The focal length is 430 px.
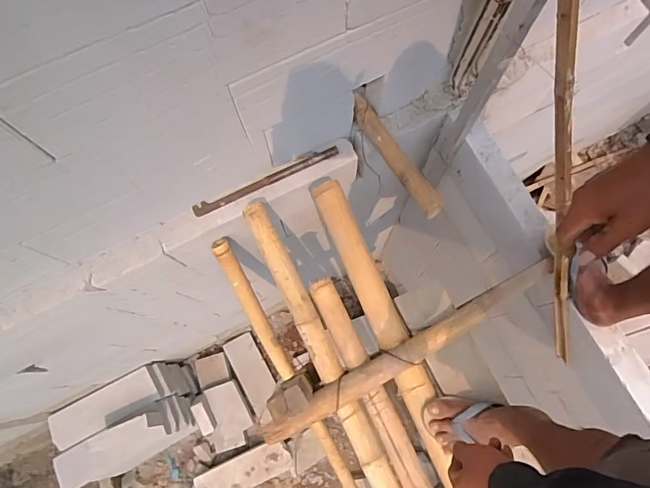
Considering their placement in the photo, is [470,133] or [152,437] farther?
[152,437]

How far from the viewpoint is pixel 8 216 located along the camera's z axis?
840 mm

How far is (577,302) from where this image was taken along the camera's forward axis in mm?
1038

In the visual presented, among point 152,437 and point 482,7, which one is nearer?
point 482,7

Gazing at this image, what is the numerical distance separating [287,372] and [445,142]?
0.890 meters

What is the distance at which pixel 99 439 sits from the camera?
2103mm

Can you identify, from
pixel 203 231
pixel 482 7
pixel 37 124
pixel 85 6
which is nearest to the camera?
pixel 85 6

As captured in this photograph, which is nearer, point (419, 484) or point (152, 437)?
point (419, 484)

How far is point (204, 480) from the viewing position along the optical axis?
2.438 meters

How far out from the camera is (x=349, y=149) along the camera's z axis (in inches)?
47.81

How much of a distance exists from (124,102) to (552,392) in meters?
1.501

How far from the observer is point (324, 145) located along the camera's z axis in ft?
3.940

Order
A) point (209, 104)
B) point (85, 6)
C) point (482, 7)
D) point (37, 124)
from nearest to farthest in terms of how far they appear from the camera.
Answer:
point (85, 6) < point (37, 124) < point (209, 104) < point (482, 7)

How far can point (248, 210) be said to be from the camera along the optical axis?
102.5 centimetres

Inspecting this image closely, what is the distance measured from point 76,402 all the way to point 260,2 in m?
2.127

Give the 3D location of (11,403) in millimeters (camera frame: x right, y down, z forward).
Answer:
(-1222, 621, 1678)

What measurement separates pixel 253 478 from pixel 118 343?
1.326 metres

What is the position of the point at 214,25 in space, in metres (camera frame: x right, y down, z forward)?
(-0.173, -0.341, 0.674)

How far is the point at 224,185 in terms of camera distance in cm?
113.3

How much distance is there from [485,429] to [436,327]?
0.218 m

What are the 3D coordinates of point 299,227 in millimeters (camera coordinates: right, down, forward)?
(-88, -58, 1493)

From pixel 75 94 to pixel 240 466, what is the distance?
234.9 cm

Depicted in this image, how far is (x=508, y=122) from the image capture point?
1.658 meters
